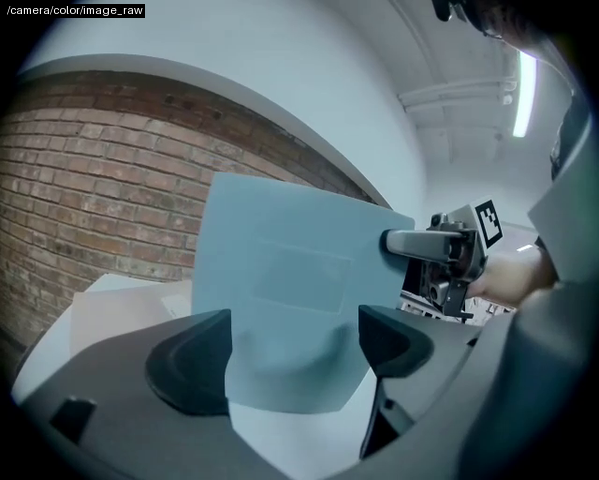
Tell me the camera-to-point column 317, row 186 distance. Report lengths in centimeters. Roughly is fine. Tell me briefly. About 69 centimeters.
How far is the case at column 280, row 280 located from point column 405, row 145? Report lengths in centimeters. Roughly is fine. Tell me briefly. 176 centimeters or so.
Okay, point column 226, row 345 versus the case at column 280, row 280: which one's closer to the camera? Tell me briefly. Point column 226, row 345 is nearer the lens.
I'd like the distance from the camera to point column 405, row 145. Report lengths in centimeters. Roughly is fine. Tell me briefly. Depth: 106 centimeters.
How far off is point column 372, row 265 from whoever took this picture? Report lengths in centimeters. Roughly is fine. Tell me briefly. About 13 centimeters from the camera.
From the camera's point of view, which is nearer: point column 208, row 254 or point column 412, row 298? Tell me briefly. Point column 208, row 254 is in front.
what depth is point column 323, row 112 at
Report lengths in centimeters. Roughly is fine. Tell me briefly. Around 46 centimeters.
